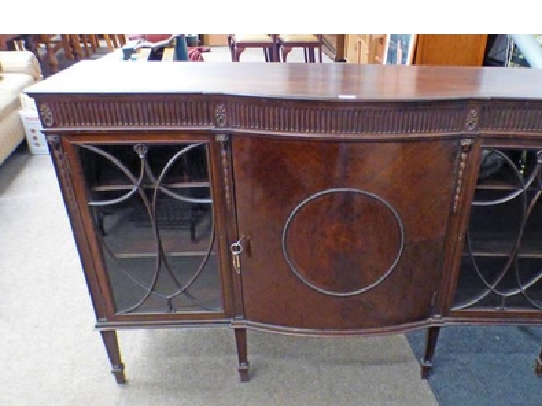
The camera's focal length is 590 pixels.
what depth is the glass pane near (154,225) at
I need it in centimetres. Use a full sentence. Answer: The range from the camera to the glass pane near (154,225) is 173.3 cm.
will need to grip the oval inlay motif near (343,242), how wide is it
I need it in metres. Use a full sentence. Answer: In reality, the oval inlay motif near (343,242) is 0.312 m wide.
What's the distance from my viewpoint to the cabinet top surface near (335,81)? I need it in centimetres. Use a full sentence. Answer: Along the camera's viewing axis, the cabinet top surface near (335,81) is 168.7 cm out.
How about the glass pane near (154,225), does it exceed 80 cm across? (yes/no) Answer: no
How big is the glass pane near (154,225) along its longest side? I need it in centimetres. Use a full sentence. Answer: The object referred to as the glass pane near (154,225) is roughly 51.7 cm long.
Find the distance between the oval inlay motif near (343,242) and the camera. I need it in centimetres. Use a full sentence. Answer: From where the picture was taken, the oval inlay motif near (343,242) is about 171.9 cm away.
